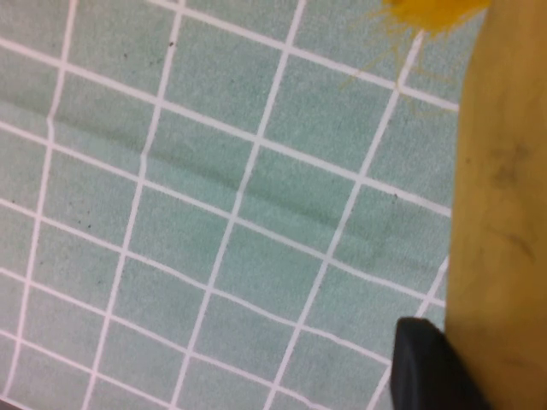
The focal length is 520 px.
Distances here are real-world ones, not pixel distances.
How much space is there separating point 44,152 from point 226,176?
3.58 inches

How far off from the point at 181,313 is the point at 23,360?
0.11 m

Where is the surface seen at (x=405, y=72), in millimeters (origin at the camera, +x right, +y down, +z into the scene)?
(53, -57, 204)

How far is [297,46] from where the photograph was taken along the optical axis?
21.0cm

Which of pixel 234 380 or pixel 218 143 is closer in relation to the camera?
pixel 218 143

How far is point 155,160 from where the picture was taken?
0.24 meters

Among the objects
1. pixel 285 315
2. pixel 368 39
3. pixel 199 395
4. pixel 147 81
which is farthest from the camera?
pixel 199 395

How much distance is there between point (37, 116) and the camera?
0.803 feet

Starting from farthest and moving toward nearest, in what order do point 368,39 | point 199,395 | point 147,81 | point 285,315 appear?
point 199,395, point 285,315, point 147,81, point 368,39

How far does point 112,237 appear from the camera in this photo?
0.844 feet

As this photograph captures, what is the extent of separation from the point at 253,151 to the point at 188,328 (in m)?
0.10

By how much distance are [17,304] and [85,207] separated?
7.6 centimetres

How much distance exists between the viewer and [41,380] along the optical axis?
29.8 centimetres

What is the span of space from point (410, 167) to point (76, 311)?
0.611 ft

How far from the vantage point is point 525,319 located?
0.08 meters

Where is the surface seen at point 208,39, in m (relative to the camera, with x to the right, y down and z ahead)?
(-0.026, -0.074, 0.216)

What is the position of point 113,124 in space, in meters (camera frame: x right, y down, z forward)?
(-0.072, -0.042, 0.237)

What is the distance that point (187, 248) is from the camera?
0.820 ft

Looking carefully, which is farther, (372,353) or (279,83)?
(372,353)

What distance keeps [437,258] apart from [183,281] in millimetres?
120

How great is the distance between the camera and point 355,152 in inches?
8.57

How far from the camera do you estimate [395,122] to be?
21.1 cm
